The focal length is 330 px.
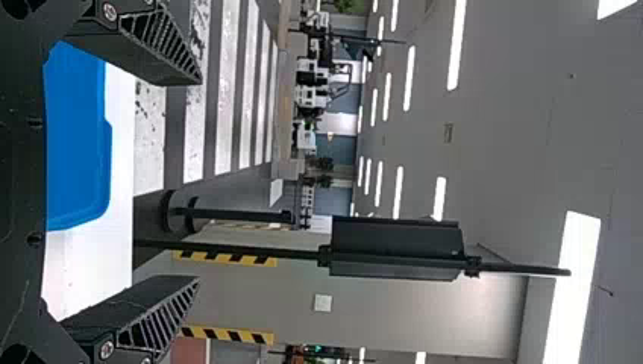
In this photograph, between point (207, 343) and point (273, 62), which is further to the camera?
point (273, 62)

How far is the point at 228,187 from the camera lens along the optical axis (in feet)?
12.674

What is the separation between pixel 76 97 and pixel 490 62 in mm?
3796

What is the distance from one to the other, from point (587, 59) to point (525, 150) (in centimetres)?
79.4

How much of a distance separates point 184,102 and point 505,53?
2932 millimetres

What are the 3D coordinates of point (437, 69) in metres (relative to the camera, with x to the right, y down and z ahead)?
(1.811, -1.753, 5.117)

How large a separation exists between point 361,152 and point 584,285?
10113 mm

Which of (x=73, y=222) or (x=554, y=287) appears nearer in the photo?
(x=73, y=222)

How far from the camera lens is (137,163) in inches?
75.99

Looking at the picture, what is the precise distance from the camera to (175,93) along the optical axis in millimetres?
2330

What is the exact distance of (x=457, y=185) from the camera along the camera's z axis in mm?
3984

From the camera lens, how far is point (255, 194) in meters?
5.434

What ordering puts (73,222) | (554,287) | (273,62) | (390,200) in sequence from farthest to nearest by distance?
1. (390,200)
2. (273,62)
3. (554,287)
4. (73,222)

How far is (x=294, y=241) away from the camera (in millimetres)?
2854

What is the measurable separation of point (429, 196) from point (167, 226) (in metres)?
3.754

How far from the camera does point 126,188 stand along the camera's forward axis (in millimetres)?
587

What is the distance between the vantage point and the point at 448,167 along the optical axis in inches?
170.63

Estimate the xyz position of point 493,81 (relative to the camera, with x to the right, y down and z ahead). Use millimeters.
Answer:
(1739, -1011, 3300)

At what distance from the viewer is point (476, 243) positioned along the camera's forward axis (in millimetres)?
3362

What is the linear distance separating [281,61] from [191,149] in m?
4.626

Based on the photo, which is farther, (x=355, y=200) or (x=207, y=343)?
(x=355, y=200)

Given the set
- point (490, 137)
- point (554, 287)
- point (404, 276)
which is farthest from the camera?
point (490, 137)

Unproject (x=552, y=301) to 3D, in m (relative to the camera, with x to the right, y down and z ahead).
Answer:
(1.561, 0.815, 2.196)
